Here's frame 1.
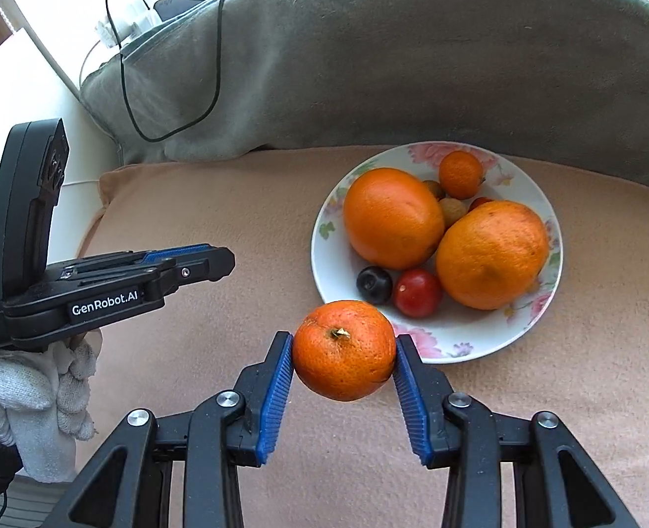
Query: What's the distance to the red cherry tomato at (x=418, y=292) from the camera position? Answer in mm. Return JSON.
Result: {"estimate_mm": 179}
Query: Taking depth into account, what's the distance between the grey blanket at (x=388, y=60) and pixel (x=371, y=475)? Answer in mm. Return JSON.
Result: {"estimate_mm": 279}
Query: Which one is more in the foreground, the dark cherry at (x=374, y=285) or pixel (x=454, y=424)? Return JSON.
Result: {"estimate": "pixel (x=454, y=424)"}
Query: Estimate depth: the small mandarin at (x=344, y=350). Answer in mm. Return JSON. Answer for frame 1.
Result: {"estimate_mm": 103}
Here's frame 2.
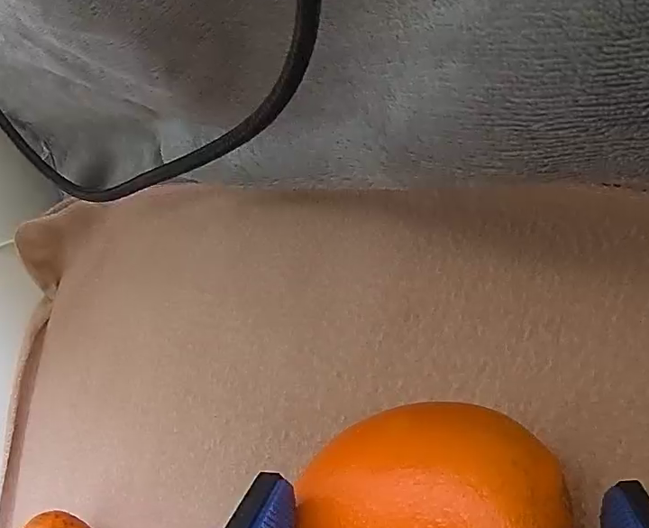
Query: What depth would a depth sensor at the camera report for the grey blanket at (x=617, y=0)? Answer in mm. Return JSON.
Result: {"estimate_mm": 67}
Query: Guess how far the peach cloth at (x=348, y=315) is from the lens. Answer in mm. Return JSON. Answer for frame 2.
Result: {"estimate_mm": 200}
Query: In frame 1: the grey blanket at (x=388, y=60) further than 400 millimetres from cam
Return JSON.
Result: {"estimate": false}
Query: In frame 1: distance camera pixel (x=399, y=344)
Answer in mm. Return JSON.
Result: {"estimate_mm": 111}
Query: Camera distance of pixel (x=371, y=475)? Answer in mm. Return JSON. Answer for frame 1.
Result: {"estimate_mm": 158}
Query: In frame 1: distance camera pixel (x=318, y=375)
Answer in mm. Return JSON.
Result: {"estimate_mm": 104}
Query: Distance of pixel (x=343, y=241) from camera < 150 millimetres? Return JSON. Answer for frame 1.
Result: {"estimate": false}
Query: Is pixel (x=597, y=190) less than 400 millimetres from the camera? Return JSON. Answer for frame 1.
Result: {"estimate": true}
